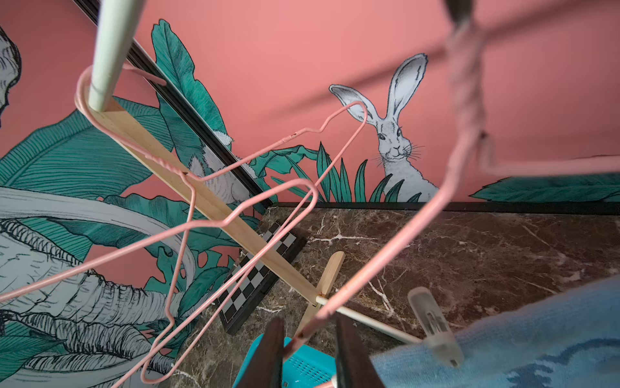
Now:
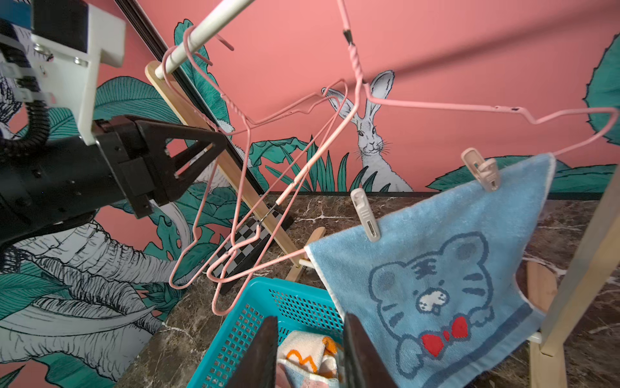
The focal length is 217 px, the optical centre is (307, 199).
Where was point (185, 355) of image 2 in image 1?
out of view
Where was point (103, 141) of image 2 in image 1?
moved
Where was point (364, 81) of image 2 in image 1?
[385, 73]
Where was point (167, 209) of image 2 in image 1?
[166, 238]
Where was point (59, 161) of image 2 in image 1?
moved
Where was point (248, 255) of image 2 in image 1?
[257, 287]
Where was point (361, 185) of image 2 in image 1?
[384, 196]
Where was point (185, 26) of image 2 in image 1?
[162, 27]
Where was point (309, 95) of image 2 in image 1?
[313, 95]
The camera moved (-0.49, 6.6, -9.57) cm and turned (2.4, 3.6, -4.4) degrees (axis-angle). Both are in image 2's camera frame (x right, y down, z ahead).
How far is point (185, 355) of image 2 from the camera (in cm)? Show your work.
Same point in image 1: out of view, so can't triangulate
Depth by eye: about 51.3 cm
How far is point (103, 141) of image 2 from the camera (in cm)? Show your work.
Same point in image 1: it moved, so can't triangulate
Depth by eye: about 15.1 cm
